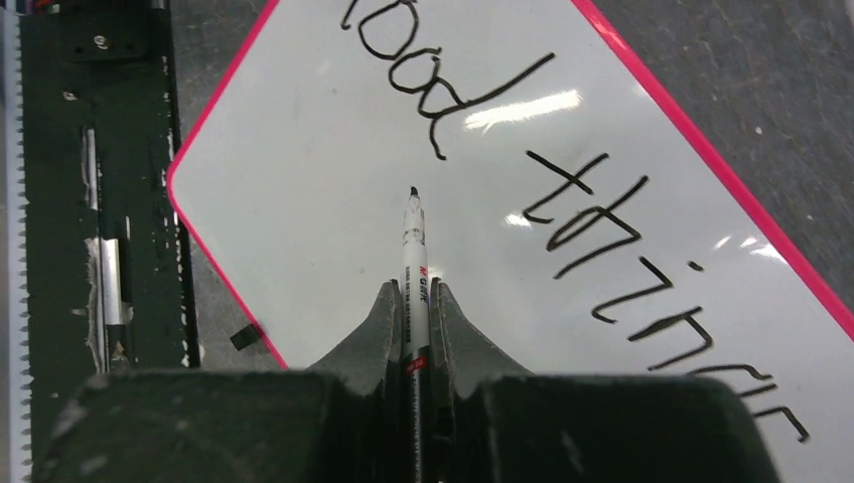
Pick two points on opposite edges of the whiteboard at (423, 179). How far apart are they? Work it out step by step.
True size ≈ 35.8 cm
Opposite edges: (195, 127), (812, 269)
Size in pixels = √((812 - 195)² + (269 - 127)²) = 633 px
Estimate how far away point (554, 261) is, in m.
0.218
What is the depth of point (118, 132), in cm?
36.7
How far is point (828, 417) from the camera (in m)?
0.187
